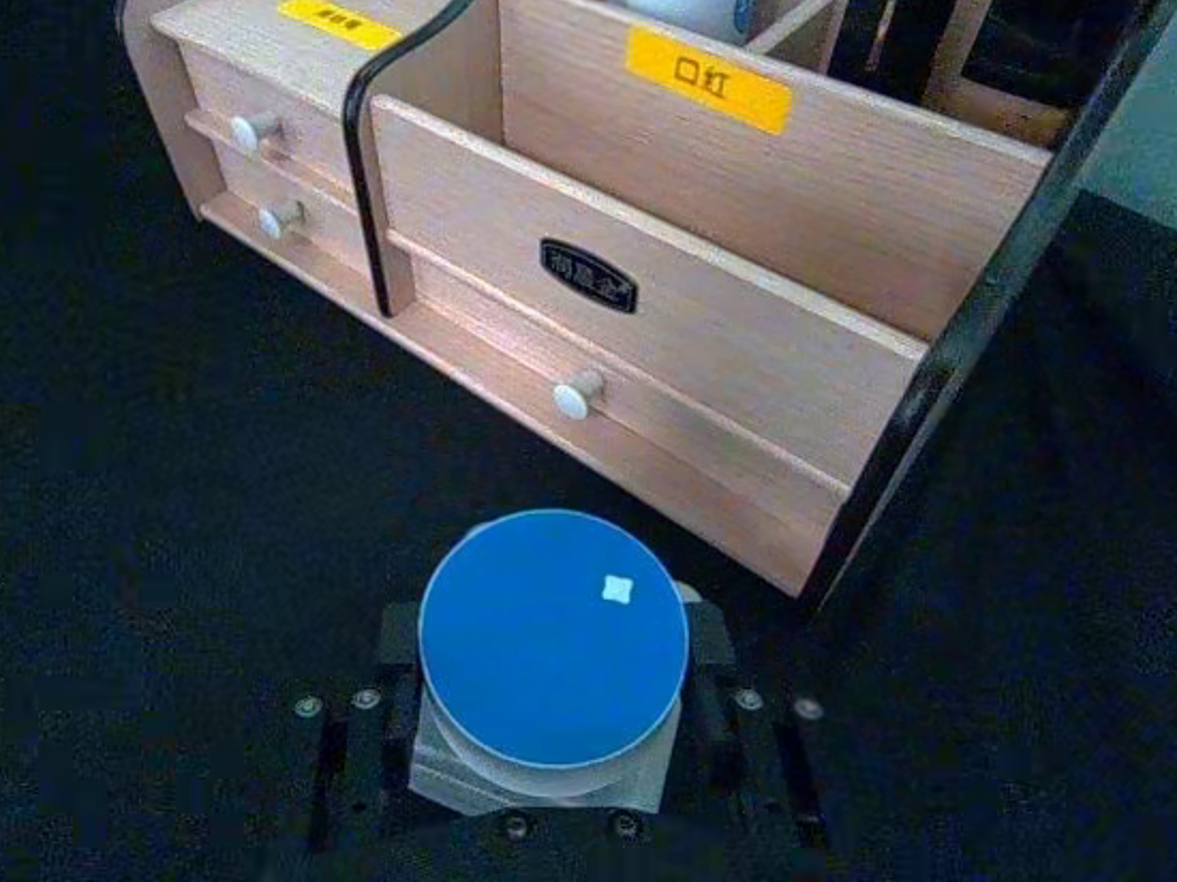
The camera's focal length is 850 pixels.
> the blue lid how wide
about 1.9 inches
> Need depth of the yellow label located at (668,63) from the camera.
about 9.0 inches
